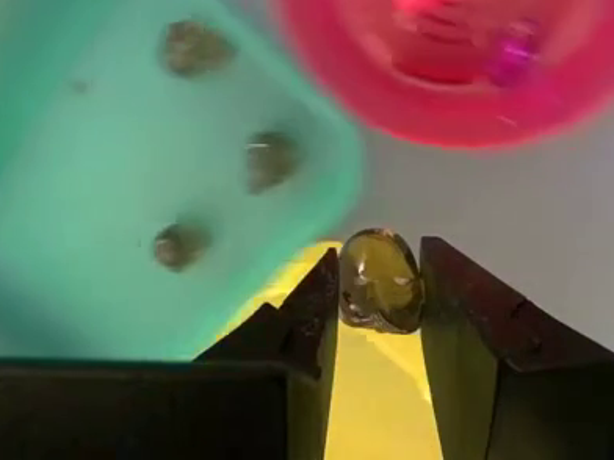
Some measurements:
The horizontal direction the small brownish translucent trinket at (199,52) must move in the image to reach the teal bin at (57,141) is left.
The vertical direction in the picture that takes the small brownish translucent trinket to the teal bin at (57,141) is down.
